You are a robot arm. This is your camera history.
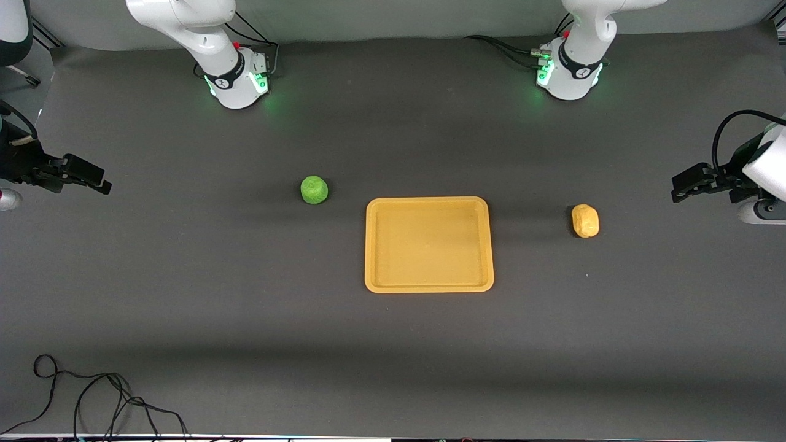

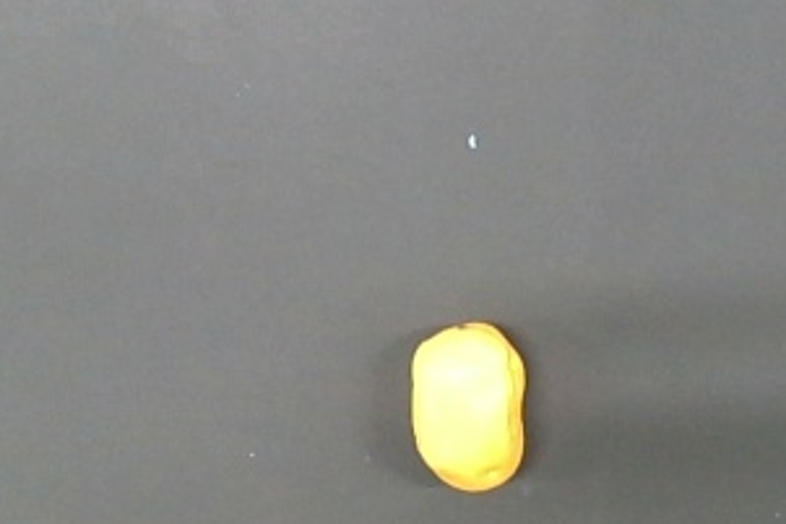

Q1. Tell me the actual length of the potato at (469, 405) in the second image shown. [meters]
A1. 0.096 m

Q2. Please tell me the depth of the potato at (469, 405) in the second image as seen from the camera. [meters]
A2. 0.543 m

